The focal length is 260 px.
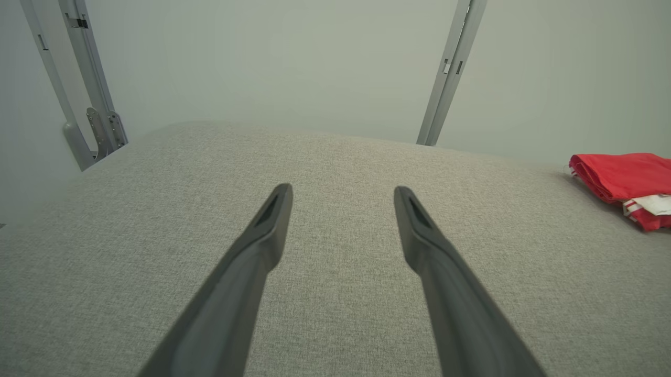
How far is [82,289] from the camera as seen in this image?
0.192 metres

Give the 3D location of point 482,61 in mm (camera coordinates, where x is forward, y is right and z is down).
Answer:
(717, 417, -342)

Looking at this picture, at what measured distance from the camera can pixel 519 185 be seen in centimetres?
39.7

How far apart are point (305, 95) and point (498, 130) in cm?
62.5

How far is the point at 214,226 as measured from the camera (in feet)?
0.841

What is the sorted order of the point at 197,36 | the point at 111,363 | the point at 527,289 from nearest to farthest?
the point at 111,363, the point at 527,289, the point at 197,36

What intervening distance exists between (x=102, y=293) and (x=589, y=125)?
1.193m

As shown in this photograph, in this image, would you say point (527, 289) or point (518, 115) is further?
point (518, 115)

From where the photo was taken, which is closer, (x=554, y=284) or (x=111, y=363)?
(x=111, y=363)

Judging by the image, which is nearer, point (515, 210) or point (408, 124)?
point (515, 210)

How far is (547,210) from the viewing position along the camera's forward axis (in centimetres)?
34.6

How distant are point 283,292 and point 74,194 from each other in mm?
273

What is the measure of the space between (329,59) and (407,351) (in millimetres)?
702

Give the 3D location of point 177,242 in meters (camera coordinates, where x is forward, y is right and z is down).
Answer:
(0.237, -0.148, 0.058)

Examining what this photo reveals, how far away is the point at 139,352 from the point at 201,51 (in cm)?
73.3

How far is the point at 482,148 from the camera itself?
845 mm

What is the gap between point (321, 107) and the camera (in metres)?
0.783

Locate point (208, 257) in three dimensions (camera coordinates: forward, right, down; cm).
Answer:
(22.7, -11.4, 6.9)

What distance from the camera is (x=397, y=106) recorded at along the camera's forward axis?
78.7 cm

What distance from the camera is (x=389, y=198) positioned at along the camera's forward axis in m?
0.326

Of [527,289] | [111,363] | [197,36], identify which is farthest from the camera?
[197,36]

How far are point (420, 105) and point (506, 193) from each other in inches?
19.19

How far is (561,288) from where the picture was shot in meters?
0.242
